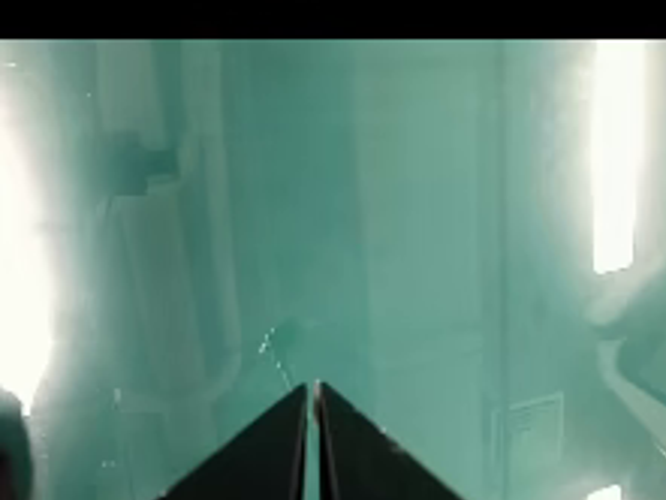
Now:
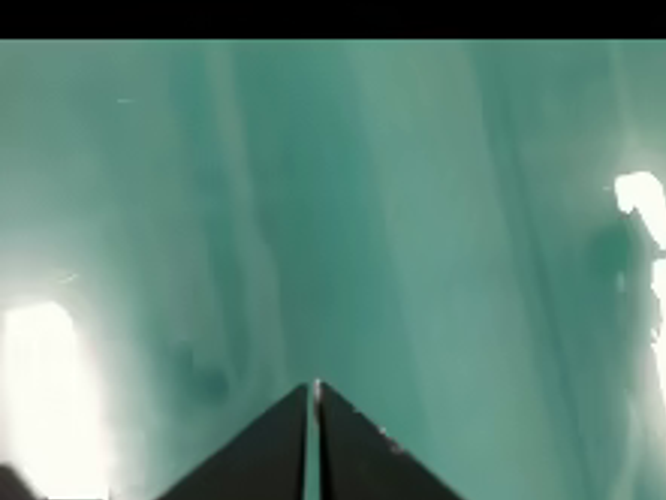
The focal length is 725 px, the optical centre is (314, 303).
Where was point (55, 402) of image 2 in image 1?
out of view
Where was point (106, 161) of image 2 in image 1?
out of view
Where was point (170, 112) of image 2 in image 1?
out of view
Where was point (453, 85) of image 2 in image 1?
out of view
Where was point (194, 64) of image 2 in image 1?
out of view
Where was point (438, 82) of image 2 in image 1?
out of view
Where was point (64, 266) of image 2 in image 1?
out of view
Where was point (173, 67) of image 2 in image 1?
out of view
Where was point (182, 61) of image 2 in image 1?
out of view
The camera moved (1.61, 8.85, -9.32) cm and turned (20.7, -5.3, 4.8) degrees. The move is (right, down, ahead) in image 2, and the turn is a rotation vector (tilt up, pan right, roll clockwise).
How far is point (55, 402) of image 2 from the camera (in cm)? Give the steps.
Match in image 1: out of view, so can't triangulate
Depth by eye ≈ 46.4 cm
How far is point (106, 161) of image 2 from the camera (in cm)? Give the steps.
Match in image 1: out of view, so can't triangulate
Depth by eye ≈ 47.8 cm
